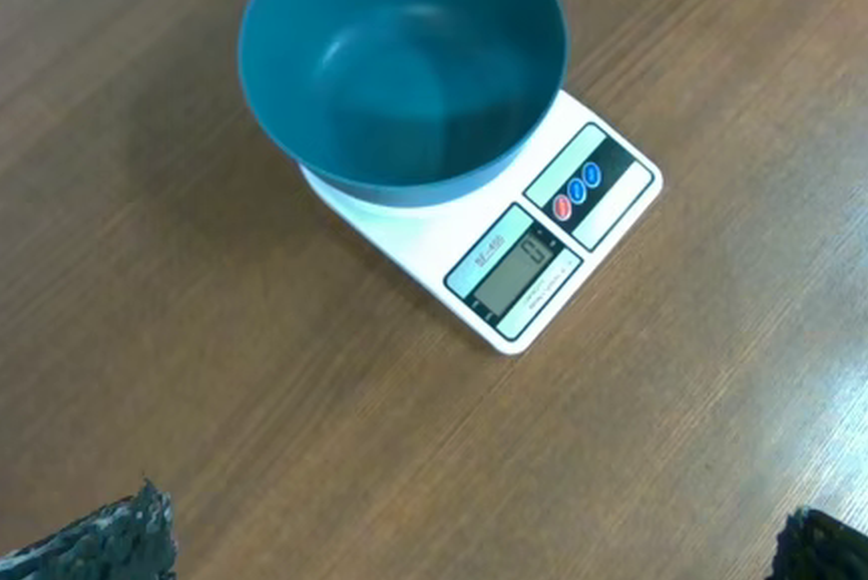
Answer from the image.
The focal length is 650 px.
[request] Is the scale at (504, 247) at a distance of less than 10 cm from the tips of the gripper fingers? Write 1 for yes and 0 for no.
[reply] 0
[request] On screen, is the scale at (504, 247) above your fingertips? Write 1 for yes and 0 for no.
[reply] 1
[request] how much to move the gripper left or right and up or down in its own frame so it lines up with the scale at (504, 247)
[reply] 1.1 cm right, 6.7 cm down
